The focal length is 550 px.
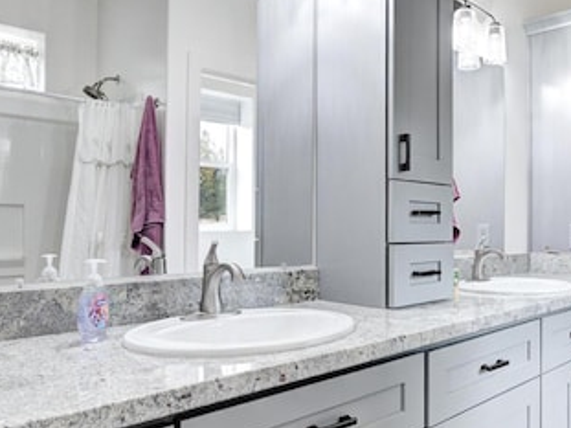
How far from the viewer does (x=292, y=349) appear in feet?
3.49

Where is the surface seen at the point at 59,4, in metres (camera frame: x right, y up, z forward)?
(-0.51, 0.48, 1.36)

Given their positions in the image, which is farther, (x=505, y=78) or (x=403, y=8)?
(x=505, y=78)

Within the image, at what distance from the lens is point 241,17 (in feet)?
5.65

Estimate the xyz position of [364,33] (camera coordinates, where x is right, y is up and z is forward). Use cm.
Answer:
(25, 55, 167)

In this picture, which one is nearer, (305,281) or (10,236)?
(10,236)

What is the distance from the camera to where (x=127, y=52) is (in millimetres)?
1453

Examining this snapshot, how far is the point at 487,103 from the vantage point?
260 centimetres

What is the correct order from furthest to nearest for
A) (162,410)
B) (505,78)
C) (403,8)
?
(505,78) > (403,8) > (162,410)

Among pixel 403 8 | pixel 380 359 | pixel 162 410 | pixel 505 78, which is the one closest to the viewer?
pixel 162 410

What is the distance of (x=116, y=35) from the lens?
1.43 metres

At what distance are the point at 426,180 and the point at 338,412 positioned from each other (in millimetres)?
879

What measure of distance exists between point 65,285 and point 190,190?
417mm

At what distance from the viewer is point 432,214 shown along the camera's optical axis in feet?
5.68

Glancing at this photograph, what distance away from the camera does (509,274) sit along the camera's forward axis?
8.68 ft

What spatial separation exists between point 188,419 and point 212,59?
3.61 ft

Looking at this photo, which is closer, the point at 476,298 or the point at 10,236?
the point at 10,236

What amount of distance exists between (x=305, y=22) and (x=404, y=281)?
2.97ft

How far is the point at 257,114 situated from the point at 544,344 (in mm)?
1175

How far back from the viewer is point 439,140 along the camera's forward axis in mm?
1765

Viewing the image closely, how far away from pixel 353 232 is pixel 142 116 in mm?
680

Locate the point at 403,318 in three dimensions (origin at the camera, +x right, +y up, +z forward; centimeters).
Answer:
(31, -28, 142)

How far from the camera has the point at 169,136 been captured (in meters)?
1.54
